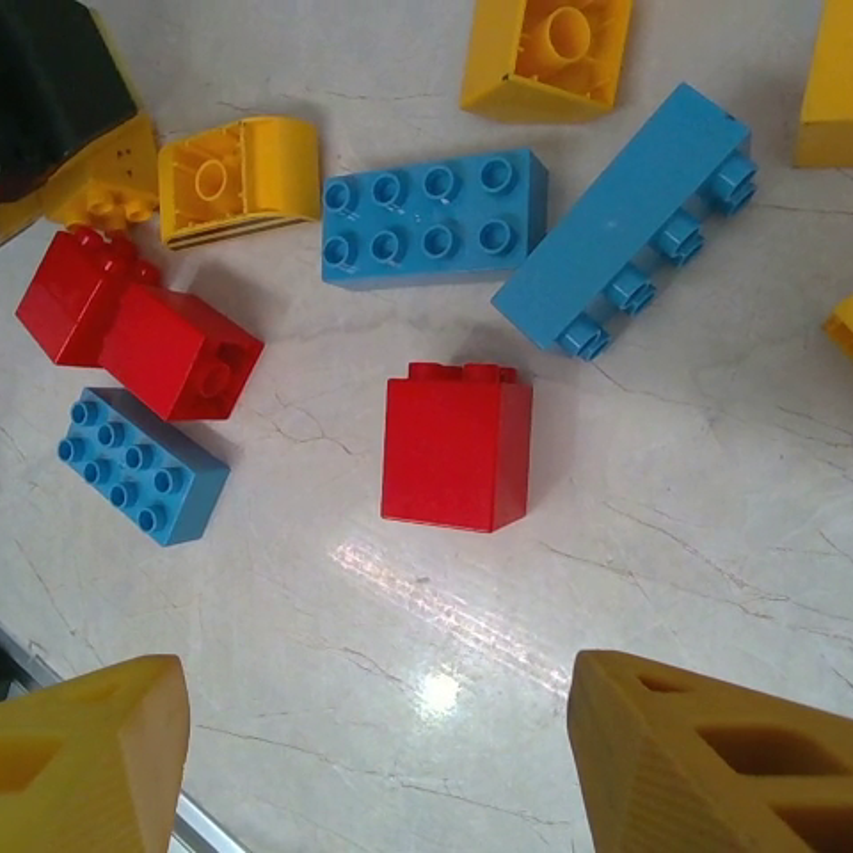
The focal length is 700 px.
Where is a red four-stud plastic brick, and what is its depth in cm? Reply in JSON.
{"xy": [457, 422], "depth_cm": 18.0}
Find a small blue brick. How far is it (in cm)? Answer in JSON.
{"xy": [462, 217], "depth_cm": 19.0}
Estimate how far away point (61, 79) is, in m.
0.20
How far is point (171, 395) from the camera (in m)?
0.23
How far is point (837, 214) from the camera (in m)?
0.17
